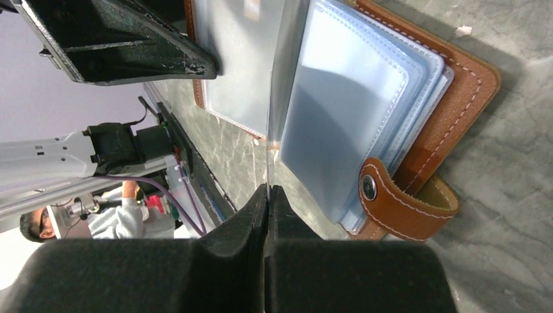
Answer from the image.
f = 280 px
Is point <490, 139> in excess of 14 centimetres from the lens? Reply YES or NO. NO
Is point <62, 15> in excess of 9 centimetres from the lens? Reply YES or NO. YES
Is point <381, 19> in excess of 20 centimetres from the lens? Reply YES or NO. NO
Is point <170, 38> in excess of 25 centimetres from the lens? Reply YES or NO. NO
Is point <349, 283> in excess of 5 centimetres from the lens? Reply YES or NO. NO
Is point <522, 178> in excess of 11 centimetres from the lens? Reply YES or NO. NO
